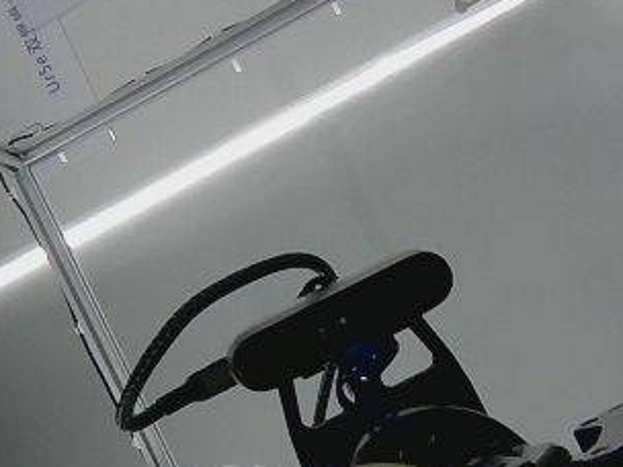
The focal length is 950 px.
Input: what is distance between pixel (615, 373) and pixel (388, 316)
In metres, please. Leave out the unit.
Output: 2.08
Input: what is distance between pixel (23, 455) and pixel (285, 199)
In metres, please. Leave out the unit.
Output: 1.00
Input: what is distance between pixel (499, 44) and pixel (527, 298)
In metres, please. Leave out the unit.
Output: 0.62
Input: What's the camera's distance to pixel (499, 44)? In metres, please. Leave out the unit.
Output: 2.34
